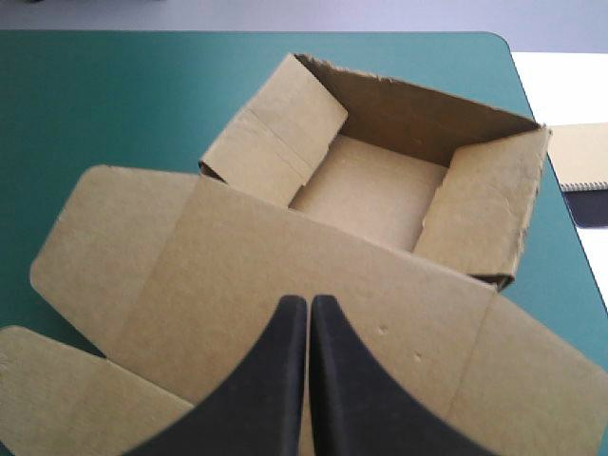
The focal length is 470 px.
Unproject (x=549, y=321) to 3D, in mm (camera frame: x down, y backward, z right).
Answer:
(111, -454, 236)

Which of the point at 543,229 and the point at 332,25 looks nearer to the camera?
the point at 543,229

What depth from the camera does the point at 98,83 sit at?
639mm

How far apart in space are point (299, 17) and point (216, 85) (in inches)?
8.19

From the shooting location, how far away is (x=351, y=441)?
0.062 meters

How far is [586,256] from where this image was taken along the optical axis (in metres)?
0.491

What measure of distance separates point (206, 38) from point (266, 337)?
26.27 inches

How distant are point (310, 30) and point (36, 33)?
1.329 ft

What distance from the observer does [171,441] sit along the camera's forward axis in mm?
61

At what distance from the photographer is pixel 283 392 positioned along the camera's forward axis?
0.249 feet

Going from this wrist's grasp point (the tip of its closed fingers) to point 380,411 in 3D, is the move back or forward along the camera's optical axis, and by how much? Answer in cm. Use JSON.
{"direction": "back", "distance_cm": 5.2}

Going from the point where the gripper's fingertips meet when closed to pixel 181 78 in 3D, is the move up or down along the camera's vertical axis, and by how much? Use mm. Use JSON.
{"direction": "up", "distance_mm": 207}

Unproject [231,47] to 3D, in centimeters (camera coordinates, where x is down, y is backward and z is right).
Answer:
(-22.7, -67.7, -10.3)

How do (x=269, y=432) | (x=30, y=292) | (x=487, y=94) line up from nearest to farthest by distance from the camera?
(x=269, y=432) → (x=30, y=292) → (x=487, y=94)

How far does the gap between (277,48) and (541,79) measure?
368mm

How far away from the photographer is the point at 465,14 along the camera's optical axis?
757 millimetres

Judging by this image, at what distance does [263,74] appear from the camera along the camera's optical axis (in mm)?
645

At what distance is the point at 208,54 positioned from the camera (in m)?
0.670

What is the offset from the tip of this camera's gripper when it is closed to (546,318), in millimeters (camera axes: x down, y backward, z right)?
(76, -333, 233)

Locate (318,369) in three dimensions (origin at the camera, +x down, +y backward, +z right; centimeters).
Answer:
(3.3, -9.5, 0.3)

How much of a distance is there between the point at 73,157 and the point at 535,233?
0.535m

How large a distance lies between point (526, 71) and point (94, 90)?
1.937ft

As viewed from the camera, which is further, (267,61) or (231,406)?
(267,61)

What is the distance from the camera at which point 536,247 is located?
498mm

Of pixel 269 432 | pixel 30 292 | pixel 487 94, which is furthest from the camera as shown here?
pixel 487 94

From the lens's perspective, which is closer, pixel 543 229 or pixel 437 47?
pixel 543 229

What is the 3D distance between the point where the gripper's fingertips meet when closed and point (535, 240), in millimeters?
452
